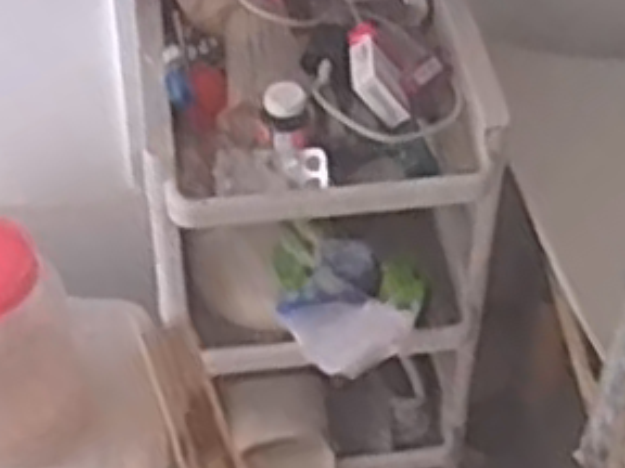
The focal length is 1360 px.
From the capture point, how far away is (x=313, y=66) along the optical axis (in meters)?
1.244

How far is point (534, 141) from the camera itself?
4.786 feet

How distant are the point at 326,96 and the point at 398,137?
0.075 meters

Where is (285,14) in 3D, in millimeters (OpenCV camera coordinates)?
(-27, -216, 1320)

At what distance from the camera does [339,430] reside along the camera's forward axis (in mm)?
1491

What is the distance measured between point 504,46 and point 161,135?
43.0 centimetres

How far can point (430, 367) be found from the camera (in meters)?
1.527

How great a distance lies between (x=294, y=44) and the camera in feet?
4.165

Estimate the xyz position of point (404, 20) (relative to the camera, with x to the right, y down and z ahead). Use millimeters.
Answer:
(95, -219, 1382)

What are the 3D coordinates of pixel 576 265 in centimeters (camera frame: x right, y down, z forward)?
(28.6, 3.4, 147.1)

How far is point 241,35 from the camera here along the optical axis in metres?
1.264

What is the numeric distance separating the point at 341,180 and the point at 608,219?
382 mm

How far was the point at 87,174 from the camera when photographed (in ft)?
5.253

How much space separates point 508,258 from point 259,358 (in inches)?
22.28

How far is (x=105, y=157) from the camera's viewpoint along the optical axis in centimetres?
159.3

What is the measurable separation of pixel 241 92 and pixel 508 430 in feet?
2.164

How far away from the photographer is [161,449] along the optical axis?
151.2 centimetres
